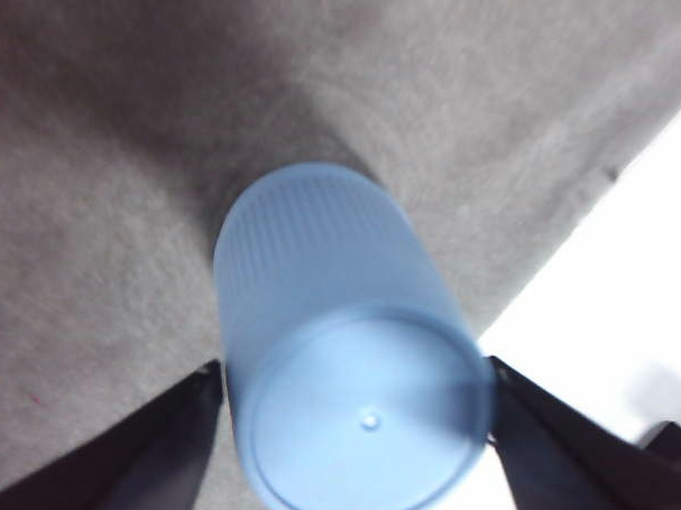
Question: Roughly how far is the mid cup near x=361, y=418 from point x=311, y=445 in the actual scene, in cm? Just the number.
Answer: 1.2

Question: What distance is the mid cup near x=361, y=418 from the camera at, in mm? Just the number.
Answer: 107

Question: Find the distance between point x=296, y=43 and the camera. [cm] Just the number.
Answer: 20.3

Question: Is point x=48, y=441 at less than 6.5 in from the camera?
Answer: no

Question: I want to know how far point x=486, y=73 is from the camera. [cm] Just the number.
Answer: 21.7

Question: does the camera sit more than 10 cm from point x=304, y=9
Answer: yes

